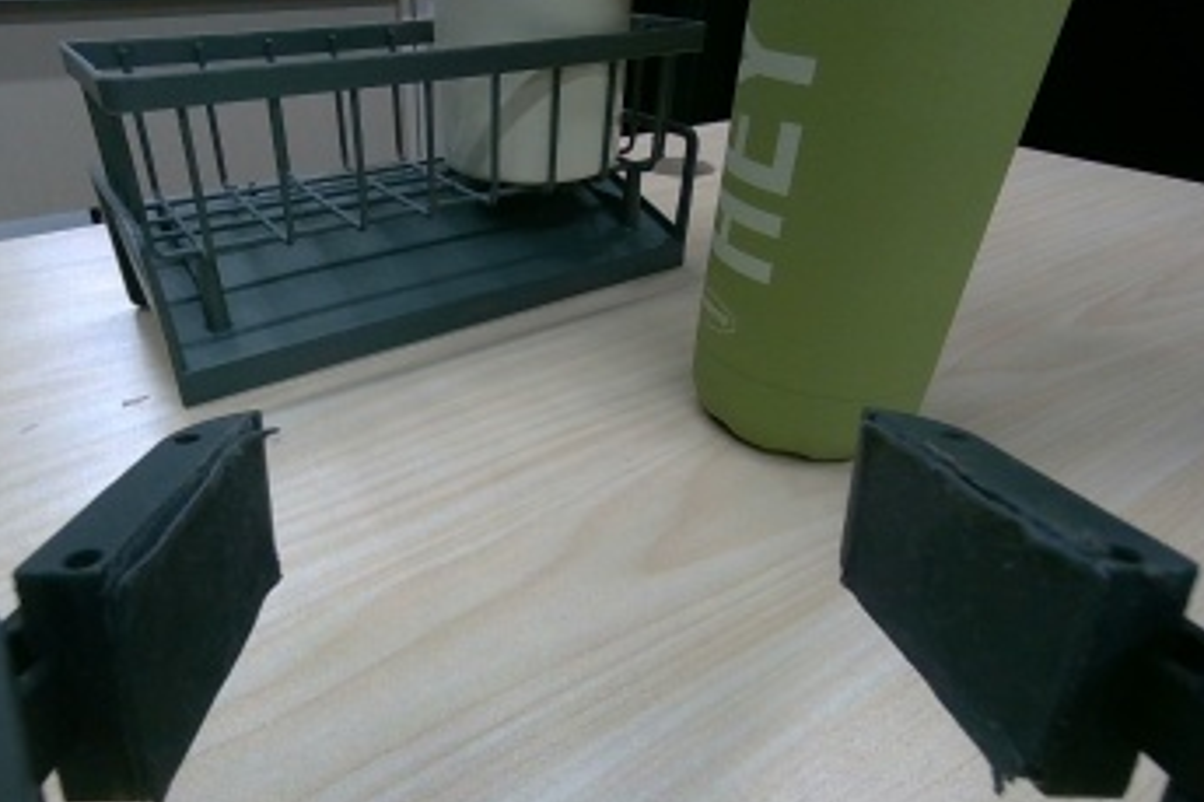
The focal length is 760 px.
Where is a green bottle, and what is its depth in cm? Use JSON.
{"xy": [894, 61], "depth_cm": 16.5}
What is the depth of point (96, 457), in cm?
23.4
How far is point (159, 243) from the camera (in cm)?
28.5
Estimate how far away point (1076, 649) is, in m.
0.064
